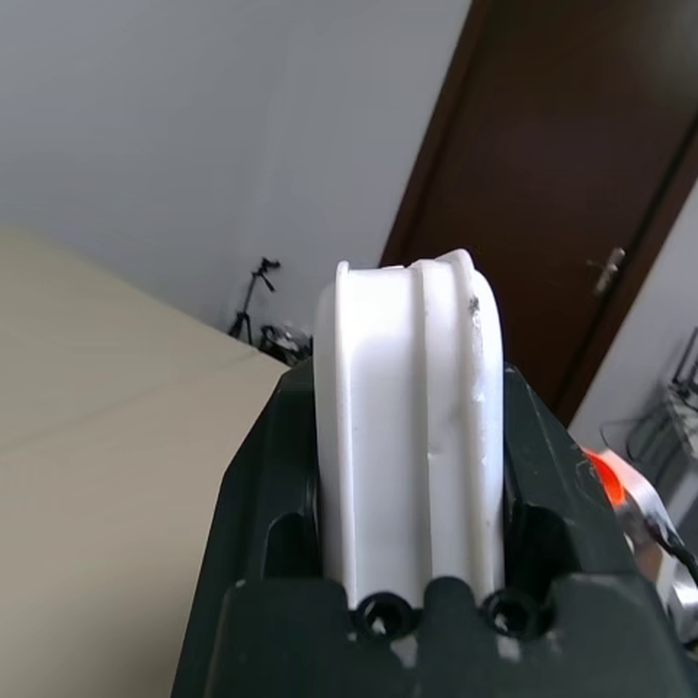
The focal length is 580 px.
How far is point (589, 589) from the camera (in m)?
0.065
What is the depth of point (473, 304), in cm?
8.5
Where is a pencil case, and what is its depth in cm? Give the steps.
Location: (409, 364)
Opposite edges: (318, 435), (502, 426)
Size in pixels = sqrt((502 - 318)^2 + (435 - 426)^2) = 184 px
Actual size: about 2.7 cm
Depth = focal length * actual size / size in pixels = 580 * 2.7 / 184 = 8.5 cm
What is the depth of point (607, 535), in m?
0.073
